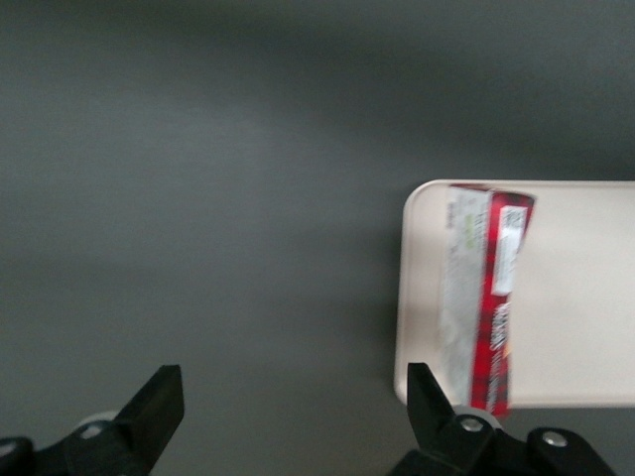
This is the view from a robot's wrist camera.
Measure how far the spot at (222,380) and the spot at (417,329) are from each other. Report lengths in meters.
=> roughly 0.235 m
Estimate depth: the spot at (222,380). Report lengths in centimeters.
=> roughly 45.1 cm
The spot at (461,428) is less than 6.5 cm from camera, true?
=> no
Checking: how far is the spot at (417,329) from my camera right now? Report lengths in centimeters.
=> roughly 44.5 cm
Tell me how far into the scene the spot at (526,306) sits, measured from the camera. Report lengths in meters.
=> roughly 0.443 m
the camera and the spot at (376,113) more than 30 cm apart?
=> yes
